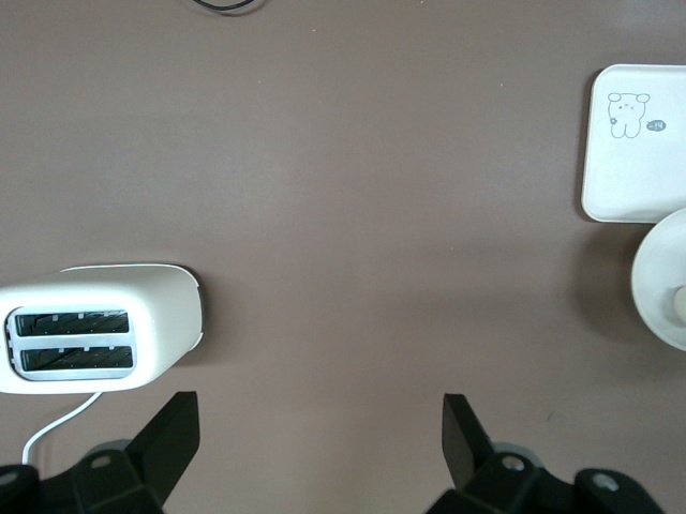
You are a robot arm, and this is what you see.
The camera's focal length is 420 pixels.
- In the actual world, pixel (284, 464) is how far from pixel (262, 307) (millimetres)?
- 255 millimetres
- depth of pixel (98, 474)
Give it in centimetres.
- 10.1 centimetres
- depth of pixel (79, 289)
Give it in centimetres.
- 47.1 centimetres
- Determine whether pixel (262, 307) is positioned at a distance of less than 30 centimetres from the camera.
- Nope
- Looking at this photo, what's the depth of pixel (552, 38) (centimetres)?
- 57.8 centimetres
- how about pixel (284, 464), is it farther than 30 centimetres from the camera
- Yep
